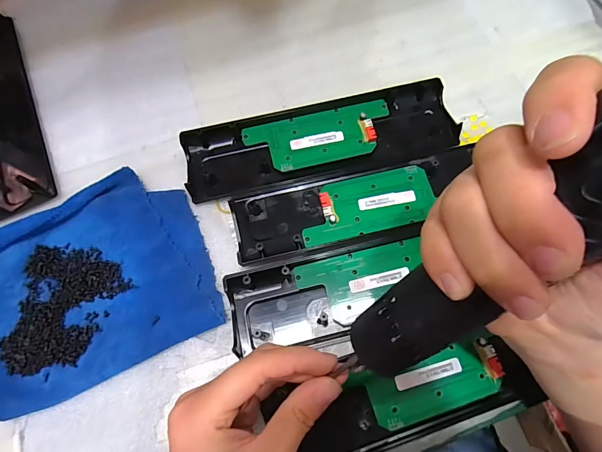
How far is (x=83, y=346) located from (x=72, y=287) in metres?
0.049

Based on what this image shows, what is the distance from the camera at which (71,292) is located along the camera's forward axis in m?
0.303

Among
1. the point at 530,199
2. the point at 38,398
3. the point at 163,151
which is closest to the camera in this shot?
the point at 530,199

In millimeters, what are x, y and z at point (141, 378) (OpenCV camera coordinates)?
(-120, 116, 280)

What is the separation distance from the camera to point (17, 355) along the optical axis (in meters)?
0.285

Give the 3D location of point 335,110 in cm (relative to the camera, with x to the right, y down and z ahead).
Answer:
(3.3, -10.8, 34.3)

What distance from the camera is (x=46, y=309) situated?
299mm

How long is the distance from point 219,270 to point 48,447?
0.561ft

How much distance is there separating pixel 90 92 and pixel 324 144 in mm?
243

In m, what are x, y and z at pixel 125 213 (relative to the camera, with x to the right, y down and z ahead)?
(-0.151, -0.011, 0.323)

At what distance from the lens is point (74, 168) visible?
352mm

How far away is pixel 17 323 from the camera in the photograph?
0.295m

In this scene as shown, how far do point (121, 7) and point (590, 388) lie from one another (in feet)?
1.749

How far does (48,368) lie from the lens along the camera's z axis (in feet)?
0.930

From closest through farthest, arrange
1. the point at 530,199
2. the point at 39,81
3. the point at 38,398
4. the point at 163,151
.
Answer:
the point at 530,199
the point at 38,398
the point at 163,151
the point at 39,81

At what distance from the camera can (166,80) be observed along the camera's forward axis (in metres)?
0.380

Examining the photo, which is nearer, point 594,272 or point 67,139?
point 594,272

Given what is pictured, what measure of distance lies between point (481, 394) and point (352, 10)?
39.9 centimetres

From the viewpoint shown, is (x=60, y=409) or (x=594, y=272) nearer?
(x=594, y=272)

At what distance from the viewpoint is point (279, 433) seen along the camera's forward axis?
0.189 m

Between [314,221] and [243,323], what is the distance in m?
0.103

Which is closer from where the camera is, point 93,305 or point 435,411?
point 435,411

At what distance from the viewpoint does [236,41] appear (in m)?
0.405
